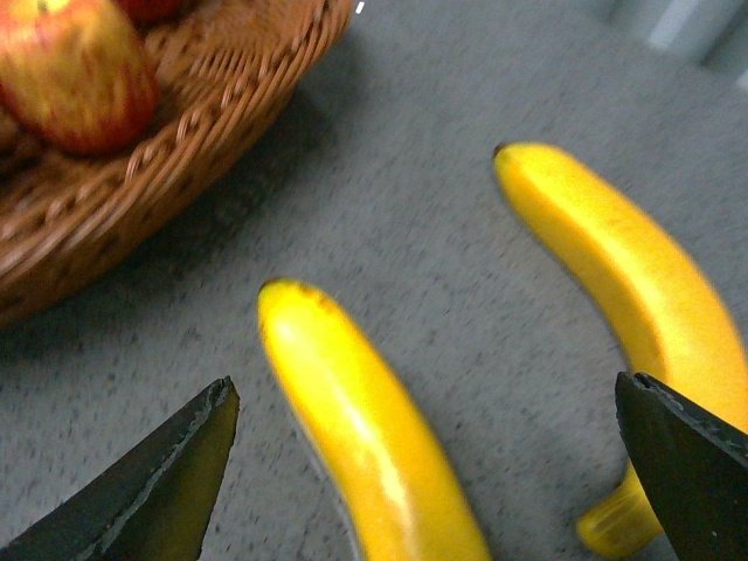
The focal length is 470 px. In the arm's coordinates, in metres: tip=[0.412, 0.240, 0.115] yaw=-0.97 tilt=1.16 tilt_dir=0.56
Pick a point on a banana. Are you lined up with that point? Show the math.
Banana: at (380, 452)
Where the gripper would land, going straight down: (384, 459)
Error right in the picture ≈ -0.001 m
Error up in the picture ≈ 0.002 m
Picture right, in the arm's axes = (cos(yaw), sin(yaw)) = (cos(-0.97), sin(-0.97)) = (0.565, -0.825)
Picture up, in the arm's axes = (-sin(yaw), cos(yaw)) = (0.825, 0.565)
Move = error right × picture right + error up × picture up = -0.001 × (0.565, -0.825) + 0.002 × (0.825, 0.565) = (0.001, 0.002) m
New position = tip + move = (0.412, 0.240) + (0.001, 0.002) = (0.413, 0.242) m
Length of the move = √(0.001² + 0.002²) = 0.002 m
Lined up (within 0.02 m)? 0.002 < 0.02, so yes
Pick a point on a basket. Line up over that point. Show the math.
Basket: at (231, 59)
Where the gripper would land, going straight down: (384, 459)
Error right in the picture ≈ -0.091 m
Error up in the picture ≈ 0.231 m
Picture right, in the arm's axes = (cos(yaw), sin(yaw)) = (cos(-0.97), sin(-0.97)) = (0.565, -0.825)
Picture up, in the arm's axes = (-sin(yaw), cos(yaw)) = (0.825, 0.565)
Move = error right × picture right + error up × picture up = -0.091 × (0.565, -0.825) + 0.231 × (0.825, 0.565) = (0.139, 0.206) m
New position = tip + move = (0.412, 0.240) + (0.139, 0.206) = (0.551, 0.446) m
Length of the move = √(0.139² + 0.206²) = 0.249 m
Lined up to begin with (within 0.02 m)? 0.249 ≥ 0.02, so no
